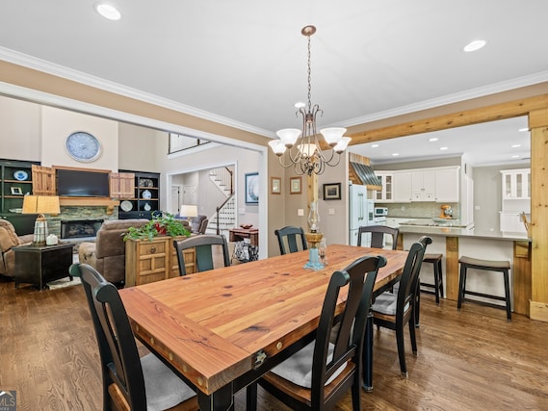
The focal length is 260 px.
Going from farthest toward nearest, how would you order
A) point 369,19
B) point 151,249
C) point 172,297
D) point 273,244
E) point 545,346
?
point 273,244 → point 151,249 → point 545,346 → point 369,19 → point 172,297

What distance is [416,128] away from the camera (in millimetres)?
3690

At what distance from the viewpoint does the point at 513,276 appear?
3.22 m

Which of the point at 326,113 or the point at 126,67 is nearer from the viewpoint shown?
the point at 126,67

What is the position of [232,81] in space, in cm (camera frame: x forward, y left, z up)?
(287, 47, 138)

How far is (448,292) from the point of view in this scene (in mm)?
3599

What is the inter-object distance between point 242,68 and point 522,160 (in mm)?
8219

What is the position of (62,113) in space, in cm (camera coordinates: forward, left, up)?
(705, 596, 259)

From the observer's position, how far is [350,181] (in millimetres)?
5217

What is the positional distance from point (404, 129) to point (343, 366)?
3.45 meters

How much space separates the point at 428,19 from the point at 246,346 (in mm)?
2468

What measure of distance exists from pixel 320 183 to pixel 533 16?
10.4 ft

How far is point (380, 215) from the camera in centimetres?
661

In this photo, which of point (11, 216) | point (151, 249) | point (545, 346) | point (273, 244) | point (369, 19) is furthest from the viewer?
point (11, 216)

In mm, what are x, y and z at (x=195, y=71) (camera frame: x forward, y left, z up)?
(2651, 821, 1380)

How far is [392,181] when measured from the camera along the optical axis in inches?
293

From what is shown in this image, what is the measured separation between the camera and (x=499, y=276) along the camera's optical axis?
3.31 meters

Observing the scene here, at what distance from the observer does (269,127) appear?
4.60m

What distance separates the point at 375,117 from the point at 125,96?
3.46 meters

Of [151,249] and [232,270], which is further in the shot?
[151,249]

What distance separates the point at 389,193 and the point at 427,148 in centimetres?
176

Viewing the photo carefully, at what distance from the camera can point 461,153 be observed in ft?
21.2
